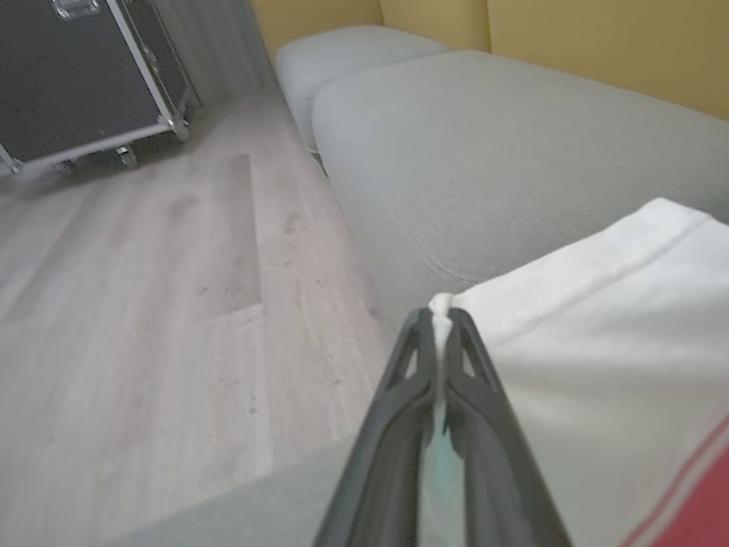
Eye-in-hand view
Q: Distance of the black wheeled case @ (36, 46) from the lens (metres)?
A: 1.91
Q: How far does the spot at pixel (587, 146) lie from the point of view of this shot (metres)?
A: 0.56
Q: Guess how far the spot at pixel (292, 131) is from the lens. Give it in metres.
A: 2.20
